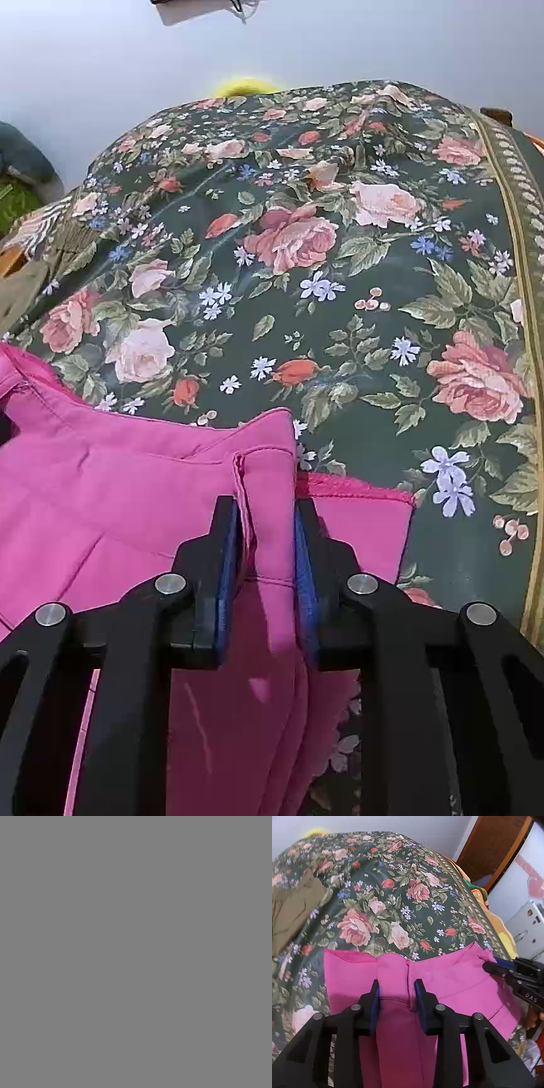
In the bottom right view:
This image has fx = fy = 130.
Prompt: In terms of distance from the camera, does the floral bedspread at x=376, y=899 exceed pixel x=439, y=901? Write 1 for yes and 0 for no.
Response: 0

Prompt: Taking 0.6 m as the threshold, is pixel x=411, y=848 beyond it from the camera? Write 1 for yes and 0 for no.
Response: 0

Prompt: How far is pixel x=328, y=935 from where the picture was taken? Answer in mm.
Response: 146 mm

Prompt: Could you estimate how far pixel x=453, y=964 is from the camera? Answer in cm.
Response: 18.2 cm

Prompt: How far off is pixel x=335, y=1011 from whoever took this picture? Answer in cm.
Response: 9.3 cm

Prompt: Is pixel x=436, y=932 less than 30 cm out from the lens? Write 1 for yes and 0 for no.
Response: 1

